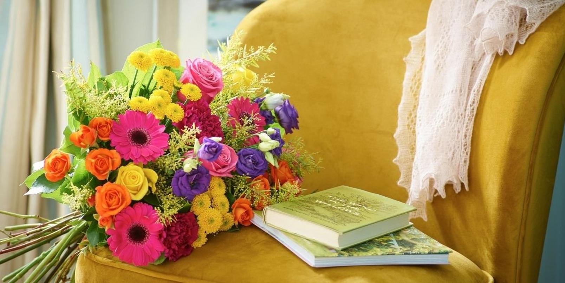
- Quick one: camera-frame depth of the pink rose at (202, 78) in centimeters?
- The pink rose at (202, 78) is at a depth of 104.5 cm.
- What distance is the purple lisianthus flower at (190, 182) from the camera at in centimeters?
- In this image, the depth of the purple lisianthus flower at (190, 182) is roughly 97.9 cm.
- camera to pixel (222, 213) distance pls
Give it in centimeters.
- The depth at pixel (222, 213) is 104.4 cm.
